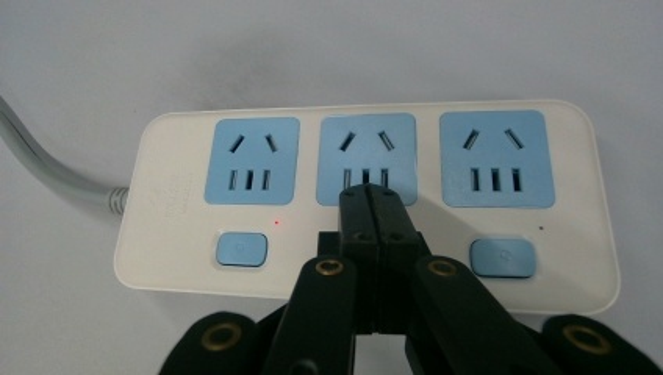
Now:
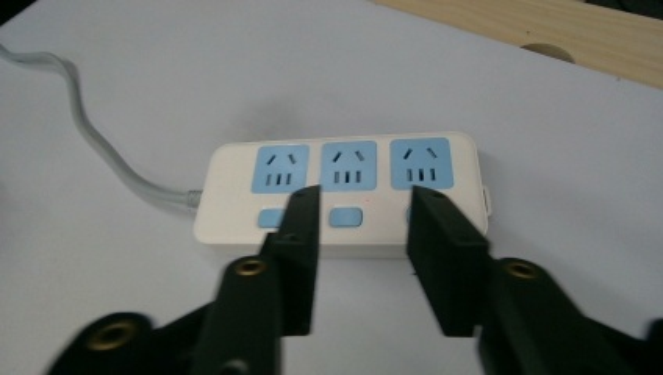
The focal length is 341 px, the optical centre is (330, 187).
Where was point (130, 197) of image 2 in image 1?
[38, 189]
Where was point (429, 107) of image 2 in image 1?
[490, 50]
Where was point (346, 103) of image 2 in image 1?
[357, 44]
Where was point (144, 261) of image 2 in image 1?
[58, 291]
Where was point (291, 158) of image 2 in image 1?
[270, 142]
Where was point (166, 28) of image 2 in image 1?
out of view
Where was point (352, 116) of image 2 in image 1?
[367, 65]
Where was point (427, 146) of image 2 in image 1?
[506, 125]
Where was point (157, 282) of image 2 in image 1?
[76, 324]
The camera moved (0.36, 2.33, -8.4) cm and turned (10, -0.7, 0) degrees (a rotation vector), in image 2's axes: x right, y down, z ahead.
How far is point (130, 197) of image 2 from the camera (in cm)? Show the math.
In image 1: (38, 189)
Lens distortion: small
Without the rotation = (38, 189) rotated by (-10, 0.7, 0) degrees = (40, 249)
Parallax in x = 40 - 130 = -90 px
Pixels from centre = 40 - 330 = -290 px
Depth = (focal length × move right - pixels from centre × move ahead) / parallax = (341 × 0.36 - (-290) × (-8.4)) / (-90) = (122.76 - 2436) / (-90) = -2313.24 / (-90) = 25.7 cm
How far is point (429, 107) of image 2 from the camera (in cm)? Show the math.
In image 1: (490, 50)
Lens distortion: small
Without the rotation = (490, 50) rotated by (-10, 0.7, 0) degrees = (487, 115)
Parallax in x = 487 - 429 = 58 px
Pixels from centre = 487 - 330 = 157 px
Depth = (focal length × move right - pixels from centre × move ahead) / parallax = (341 × 0.36 - 157 × (-8.4)) / 58 = (122.76 - (-1318.8)) / 58 = 1441.56 / 58 = 24.9 cm
